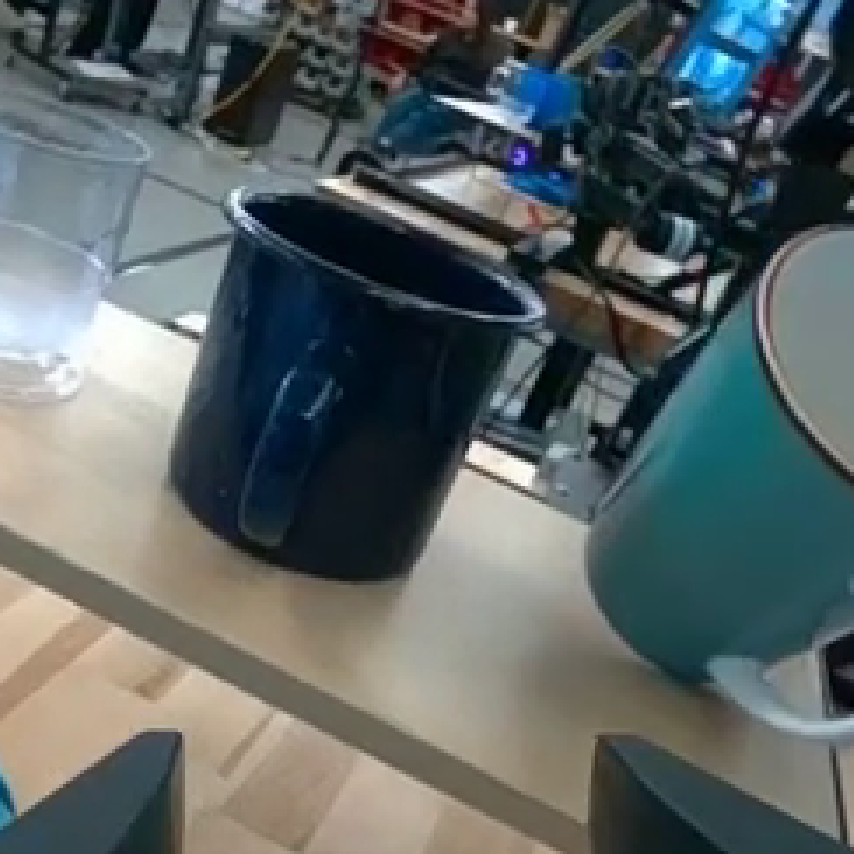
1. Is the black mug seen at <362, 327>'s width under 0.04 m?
Nope
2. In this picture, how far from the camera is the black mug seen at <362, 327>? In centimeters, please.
29.5 cm
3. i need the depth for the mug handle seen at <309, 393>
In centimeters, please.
30.2 cm
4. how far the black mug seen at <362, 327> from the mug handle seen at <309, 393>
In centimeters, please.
2.2 cm
